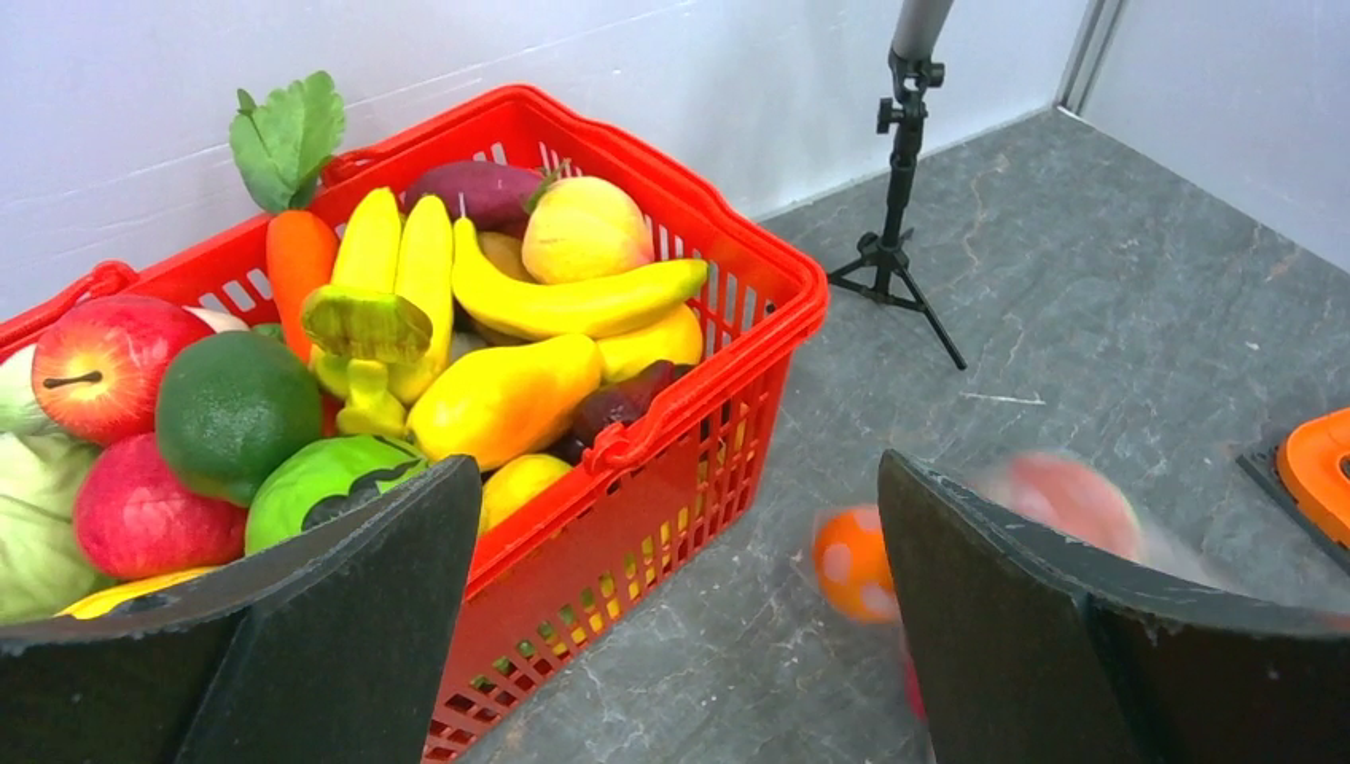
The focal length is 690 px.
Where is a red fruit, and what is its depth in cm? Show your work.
Location: (105, 350)
Opposite edges: (67, 428), (149, 298)
Size in the image = sqrt((149 - 67)^2 + (428 - 298)^2) = 154 px
Physical size ≈ 7.2 cm
Depth = focal length * physical size / size in the image = 690 * 7.2 / 154 = 32.3 cm
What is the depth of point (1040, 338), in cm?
62.2
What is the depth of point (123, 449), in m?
0.314
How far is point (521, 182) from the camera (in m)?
0.445
